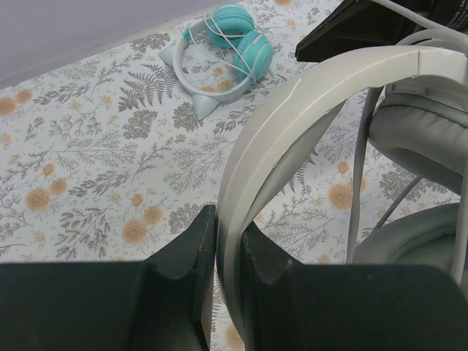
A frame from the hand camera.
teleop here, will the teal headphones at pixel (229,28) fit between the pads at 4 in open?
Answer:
no
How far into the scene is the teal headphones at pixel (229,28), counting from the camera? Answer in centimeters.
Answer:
roughly 52.5 cm
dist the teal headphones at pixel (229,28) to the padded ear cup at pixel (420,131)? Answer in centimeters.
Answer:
roughly 47.2 cm
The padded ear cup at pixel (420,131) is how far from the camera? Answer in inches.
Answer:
roughly 5.4 in
